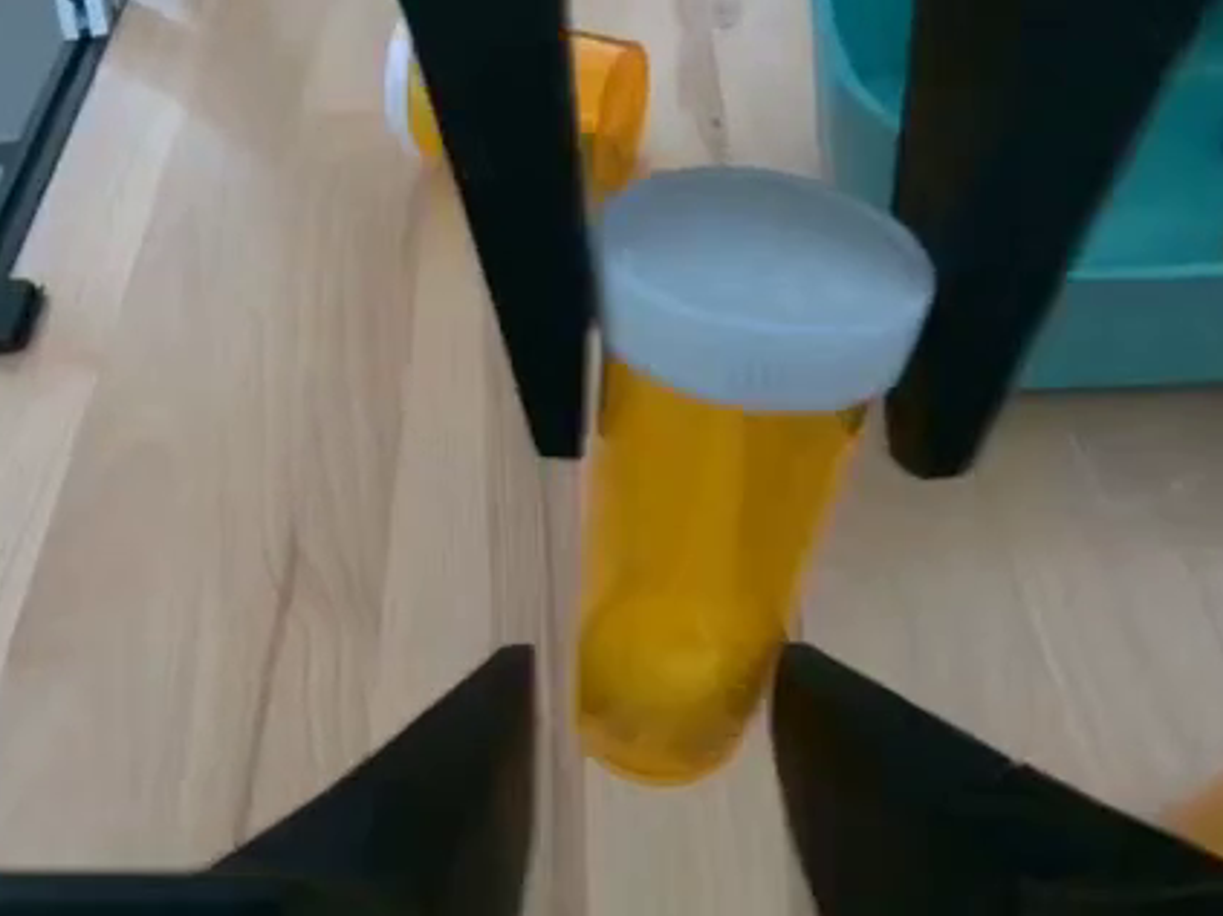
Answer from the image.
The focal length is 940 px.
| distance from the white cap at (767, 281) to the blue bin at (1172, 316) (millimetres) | 159 |
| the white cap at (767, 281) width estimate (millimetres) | 23 |
